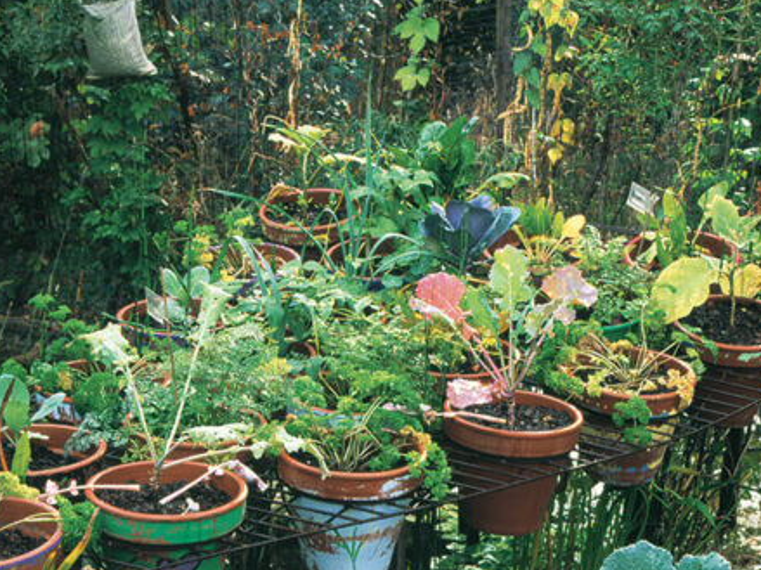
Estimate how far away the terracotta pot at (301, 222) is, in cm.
315.4
